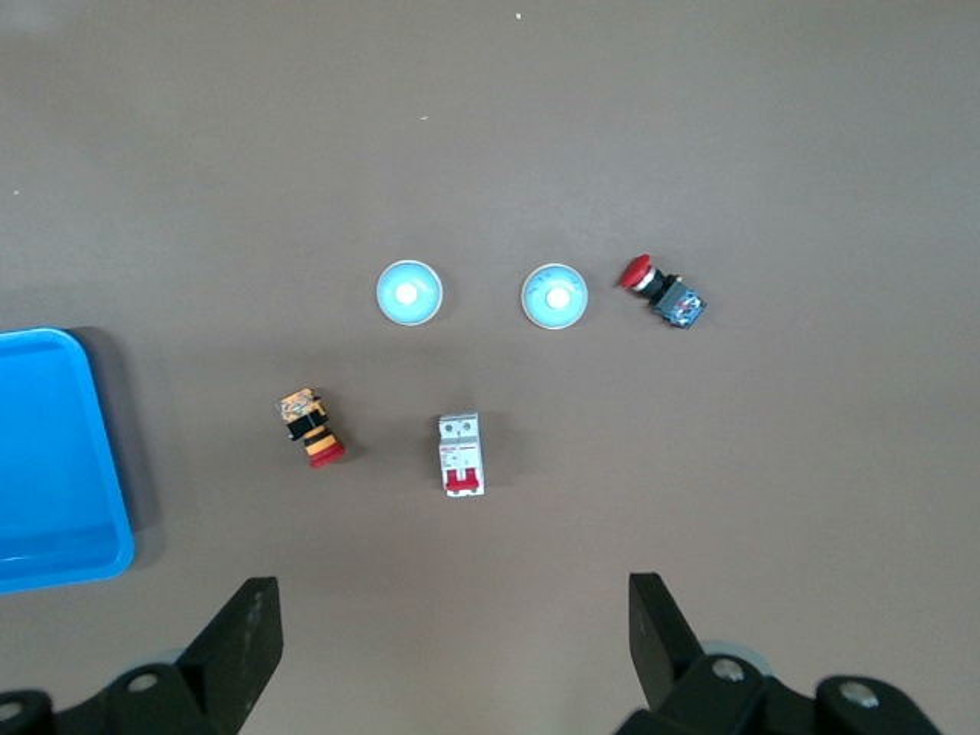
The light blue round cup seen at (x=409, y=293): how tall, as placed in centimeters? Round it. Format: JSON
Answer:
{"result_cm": 3}
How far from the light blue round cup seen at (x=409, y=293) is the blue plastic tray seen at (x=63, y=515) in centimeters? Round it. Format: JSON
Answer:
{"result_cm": 45}
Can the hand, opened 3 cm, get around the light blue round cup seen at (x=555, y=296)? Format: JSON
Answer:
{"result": false}
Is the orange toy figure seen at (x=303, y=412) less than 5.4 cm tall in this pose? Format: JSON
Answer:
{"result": true}
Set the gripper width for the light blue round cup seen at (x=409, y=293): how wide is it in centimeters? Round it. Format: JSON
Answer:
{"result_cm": 6}
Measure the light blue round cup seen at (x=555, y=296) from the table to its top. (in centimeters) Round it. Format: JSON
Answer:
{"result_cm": 4}
